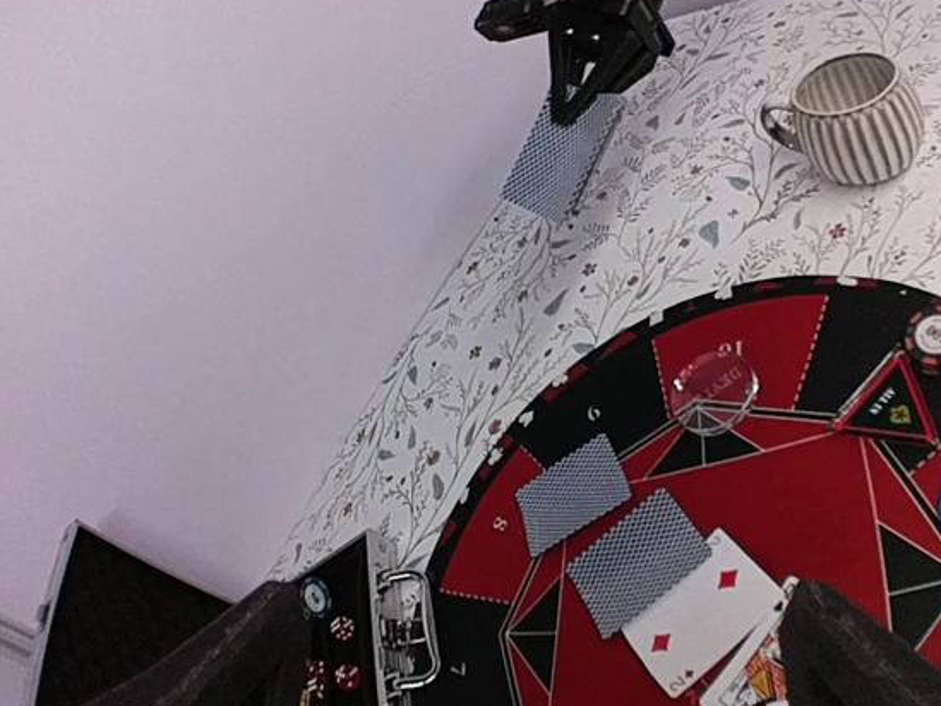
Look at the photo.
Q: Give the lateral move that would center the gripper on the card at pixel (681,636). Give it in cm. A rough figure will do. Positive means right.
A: +8
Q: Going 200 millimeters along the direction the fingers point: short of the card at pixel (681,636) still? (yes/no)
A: no
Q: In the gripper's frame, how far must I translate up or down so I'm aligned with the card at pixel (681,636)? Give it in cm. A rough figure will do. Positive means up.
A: -19
